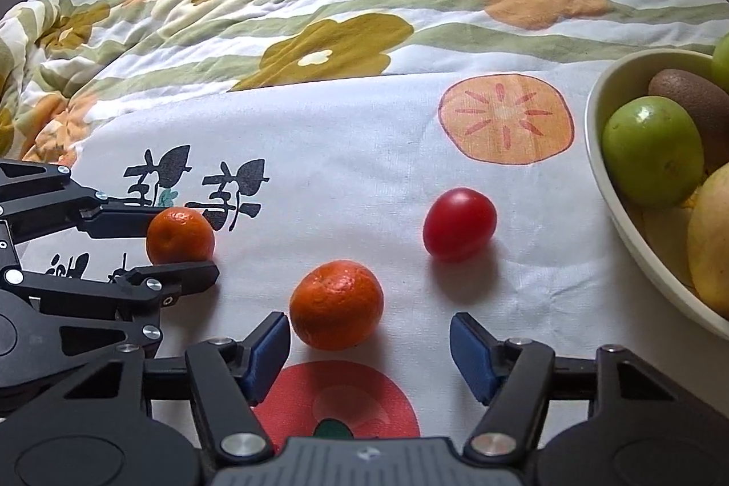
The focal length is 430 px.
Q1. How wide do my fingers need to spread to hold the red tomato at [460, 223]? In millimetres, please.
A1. 29

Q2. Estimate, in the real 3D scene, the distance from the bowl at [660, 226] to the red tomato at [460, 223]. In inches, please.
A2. 3.9

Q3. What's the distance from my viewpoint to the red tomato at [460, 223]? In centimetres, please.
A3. 18.0

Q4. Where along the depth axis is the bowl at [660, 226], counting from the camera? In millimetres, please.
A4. 167

